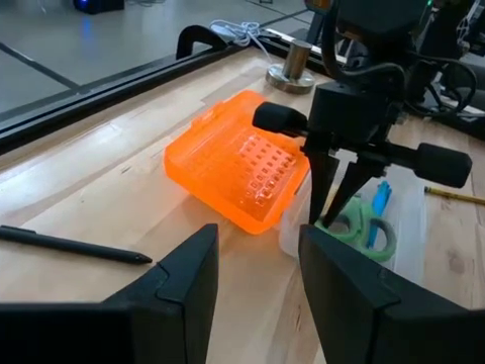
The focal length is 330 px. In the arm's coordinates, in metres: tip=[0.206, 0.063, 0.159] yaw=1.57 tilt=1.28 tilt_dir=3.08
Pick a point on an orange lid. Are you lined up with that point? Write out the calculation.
Orange lid: at (236, 172)
Spot straight below the gripper: below the picture
Error right in the picture ≈ 0.023 m
Error up in the picture ≈ 0.246 m
Picture right, in the arm's axes = (cos(yaw), sin(yaw)) = (cos(1.57), sin(1.57)) = (0.001, 1.000)
Picture up, in the arm's axes = (-sin(yaw), cos(yaw)) = (-1.000, 0.001)
Move = error right * picture right + error up * picture up = 0.023 * (0.001, 1.000) + 0.246 * (-1.000, 0.001) = (-0.246, 0.023) m
Goal = tip + move = (0.206, 0.063) + (-0.246, 0.023) = (-0.040, 0.086) m
Length of the move = sqrt((-0.246)^2 + 0.023^2) = 0.247 m
Lined up (within 0.02 m)? 0.247 >= 0.02, so no
